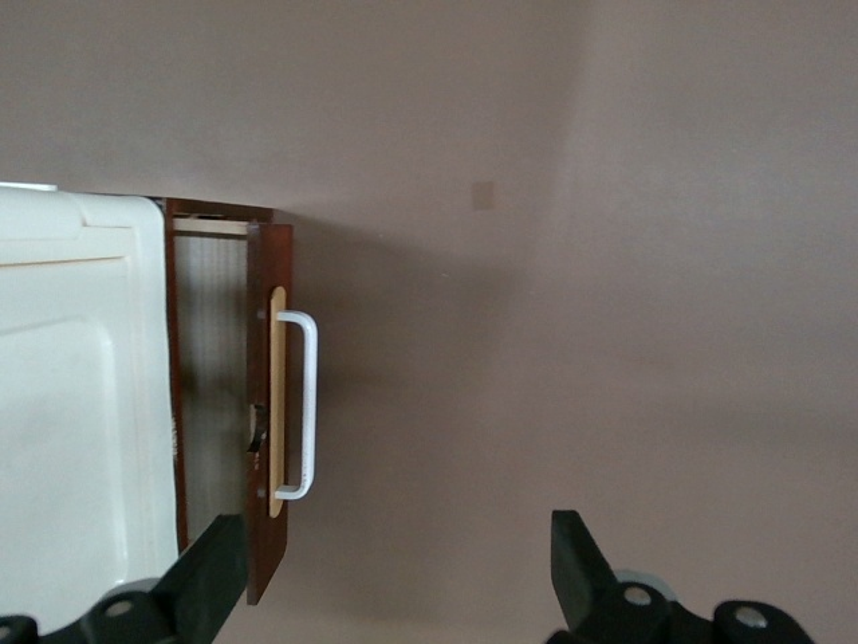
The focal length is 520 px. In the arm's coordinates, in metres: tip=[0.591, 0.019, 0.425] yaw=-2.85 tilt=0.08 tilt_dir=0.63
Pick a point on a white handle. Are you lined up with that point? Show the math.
White handle: pixel (290, 493)
Going straight down, the gripper lands at: (449, 302)
Error right in the image: about -0.136 m
Error up in the image: about -0.147 m
Image right, in the arm's axes = (cos(yaw), sin(yaw)) = (cos(-2.85), sin(-2.85)) = (-0.958, -0.287)
Image up, in the arm's axes = (-sin(yaw), cos(yaw)) = (0.287, -0.958)
Move = error right * image right + error up * image up = -0.136 * (-0.958, -0.287) + (-0.147) * (0.287, -0.958) = (0.088, 0.180) m
New position = tip + move = (0.591, 0.019) + (0.088, 0.180) = (0.679, 0.199) m
Length of the move = sqrt(0.088^2 + 0.180^2) = 0.200 m
Lined up (within 0.02 m)? 0.200 >= 0.02, so no
